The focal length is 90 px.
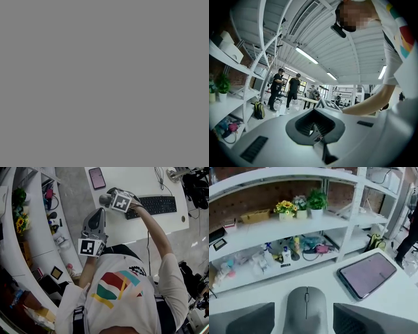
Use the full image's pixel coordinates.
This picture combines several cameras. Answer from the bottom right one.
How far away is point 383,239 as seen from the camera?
47.59 inches

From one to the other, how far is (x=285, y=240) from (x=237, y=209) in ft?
2.384

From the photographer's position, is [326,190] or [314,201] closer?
[314,201]

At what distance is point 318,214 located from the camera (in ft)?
2.616

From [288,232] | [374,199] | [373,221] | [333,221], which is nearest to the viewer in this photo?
[288,232]

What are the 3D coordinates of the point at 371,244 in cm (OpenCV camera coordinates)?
(88.4, -9.7, 123.0)

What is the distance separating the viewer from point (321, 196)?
0.706 metres

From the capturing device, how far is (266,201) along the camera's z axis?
2.884 ft

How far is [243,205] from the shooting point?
76.2cm

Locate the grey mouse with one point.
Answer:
(305, 320)

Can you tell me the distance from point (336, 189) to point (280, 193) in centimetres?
83.3

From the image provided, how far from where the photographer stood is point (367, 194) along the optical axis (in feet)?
4.867

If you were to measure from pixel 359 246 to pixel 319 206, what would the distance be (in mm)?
899

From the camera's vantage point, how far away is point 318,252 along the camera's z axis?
1.131m

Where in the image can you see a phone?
(368,274)

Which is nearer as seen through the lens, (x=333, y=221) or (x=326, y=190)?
(x=333, y=221)

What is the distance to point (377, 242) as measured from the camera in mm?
1164

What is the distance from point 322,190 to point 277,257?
1.097m

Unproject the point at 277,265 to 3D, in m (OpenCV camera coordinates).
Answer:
(-0.415, 0.172, 0.932)
